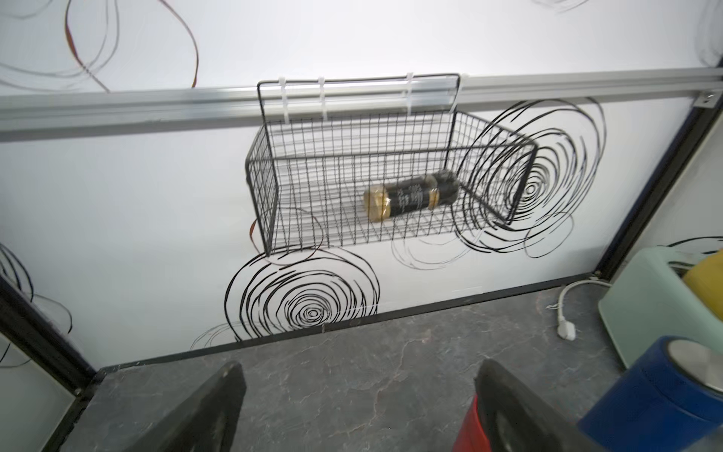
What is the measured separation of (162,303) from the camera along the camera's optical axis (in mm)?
456

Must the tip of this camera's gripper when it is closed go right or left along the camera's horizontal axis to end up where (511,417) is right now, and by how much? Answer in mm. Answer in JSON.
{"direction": "right", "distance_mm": 46}

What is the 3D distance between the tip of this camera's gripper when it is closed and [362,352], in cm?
42.9

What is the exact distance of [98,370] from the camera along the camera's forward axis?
1.622 feet

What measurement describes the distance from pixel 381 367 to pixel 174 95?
19.33 inches

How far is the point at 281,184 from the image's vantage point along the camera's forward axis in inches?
15.56

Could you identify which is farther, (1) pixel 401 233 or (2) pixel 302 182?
(1) pixel 401 233

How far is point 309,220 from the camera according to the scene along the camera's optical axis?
0.439m

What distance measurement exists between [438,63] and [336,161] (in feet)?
0.632

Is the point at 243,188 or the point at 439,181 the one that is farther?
the point at 243,188

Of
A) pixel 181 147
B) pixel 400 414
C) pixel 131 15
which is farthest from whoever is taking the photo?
pixel 400 414

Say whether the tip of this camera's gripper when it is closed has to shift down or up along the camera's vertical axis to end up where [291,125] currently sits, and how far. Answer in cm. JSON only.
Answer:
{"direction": "up", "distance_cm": 18.1}

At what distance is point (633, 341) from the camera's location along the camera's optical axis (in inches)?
17.16

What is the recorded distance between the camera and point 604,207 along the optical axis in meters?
0.570

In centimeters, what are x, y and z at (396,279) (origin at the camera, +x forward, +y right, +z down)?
(55.3, 8.1, 10.5)

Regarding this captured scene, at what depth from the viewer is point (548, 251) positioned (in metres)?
0.606

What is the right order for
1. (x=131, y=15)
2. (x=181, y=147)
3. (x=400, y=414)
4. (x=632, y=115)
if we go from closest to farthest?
1. (x=131, y=15)
2. (x=181, y=147)
3. (x=400, y=414)
4. (x=632, y=115)

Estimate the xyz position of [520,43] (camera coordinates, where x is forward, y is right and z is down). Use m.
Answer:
(0.360, 0.230, -0.248)

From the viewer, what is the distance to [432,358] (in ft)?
1.560

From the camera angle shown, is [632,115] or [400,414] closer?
[400,414]

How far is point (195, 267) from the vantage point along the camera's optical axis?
435 millimetres

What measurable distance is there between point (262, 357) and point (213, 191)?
304 mm

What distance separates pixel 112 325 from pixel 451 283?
0.680 m

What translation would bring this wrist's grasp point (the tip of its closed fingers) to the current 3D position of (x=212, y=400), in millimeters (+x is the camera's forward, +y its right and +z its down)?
(-19, -44, -2)

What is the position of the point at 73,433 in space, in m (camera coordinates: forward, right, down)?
(0.388, -0.441, 0.297)

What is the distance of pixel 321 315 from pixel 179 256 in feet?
0.949

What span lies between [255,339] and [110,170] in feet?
1.225
